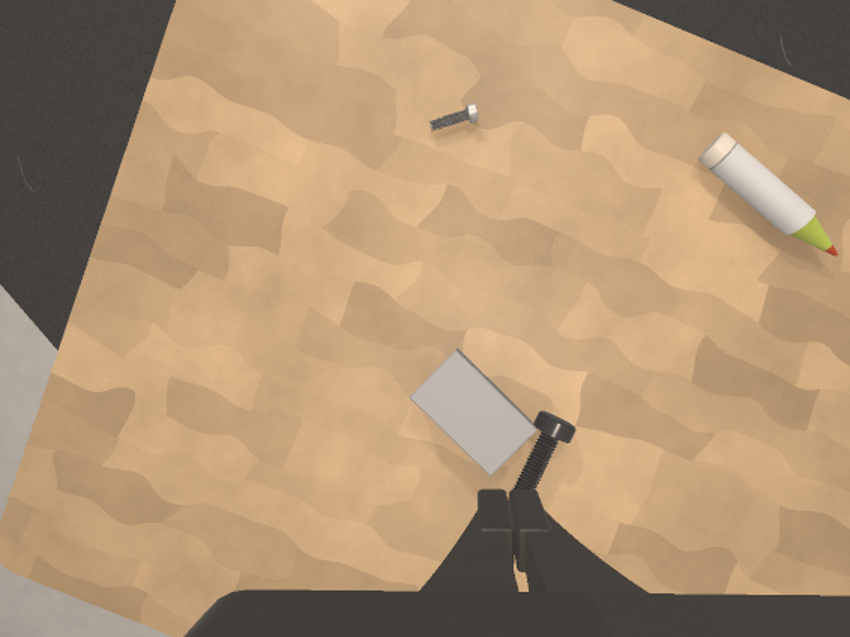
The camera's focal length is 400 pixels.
In the end effector's frame, what is the left/right and up/down move toward the marker located at (765, 191)? Reply in plain English.
The alignment correction needed for the marker located at (765, 191) in the gripper's own frame is 14.6 cm right and 12.2 cm up.
Need to align with the block located at (473, 412): what's my horizontal and vertical correction? Reply in plain English.
For the TCP to aim directly at the block located at (473, 412), the required in-plane correction is 1.0 cm left and 0.6 cm up.
How far sideways must you move the gripper to be aligned with the bolt located at (544, 448)? Reply in plain English.
The lateral offset of the bolt located at (544, 448) from the gripper fingertips is 3.0 cm right.
Which way should I jog the tool to line it up with the bolt located at (455, 117), left or right? Reply in plain English.
Horizontally, the bolt located at (455, 117) is offset from the gripper to the left.
my fingertips and the spot at (796, 313), less than 16 cm apart?
No
In the robot's wrist image, does the tool tip move up or down to aim at the bolt located at (455, 117)? Reply in plain English.
For pointing at the bolt located at (455, 117), the required shift in the wrist image is up.
how far to strafe and how far to raise or lower to aim at the spot at (385, 89)
Reply in plain English.
The alignment correction needed for the spot at (385, 89) in the gripper's own frame is 6.1 cm left and 18.5 cm up.
How far forward of the tool tip is the marker located at (765, 191), along the tool axis? Reply in plain English.
The approach depth from the fingertips to the marker located at (765, 191) is about 11.4 cm.
